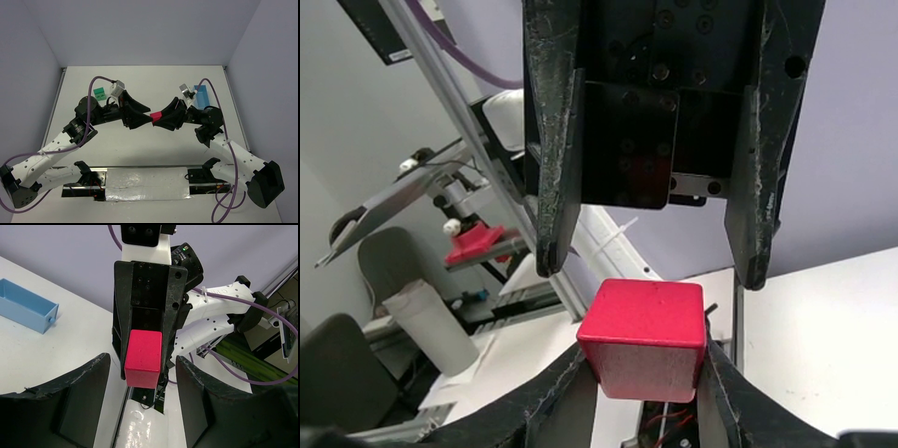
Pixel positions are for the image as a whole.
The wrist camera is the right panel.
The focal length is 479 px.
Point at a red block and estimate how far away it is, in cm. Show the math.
Position in the image: (643, 334)
Opposite edges: (577, 336), (705, 344)
Size in the image = sqrt((705 - 577)^2 + (344 - 336)^2) = 128 px
Actual size: about 3.1 cm
Depth = focal length * actual size / size in the image = 479 * 3.1 / 128 = 11.6 cm
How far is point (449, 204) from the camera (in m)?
0.884
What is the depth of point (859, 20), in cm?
60.9
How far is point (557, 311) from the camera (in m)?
0.955
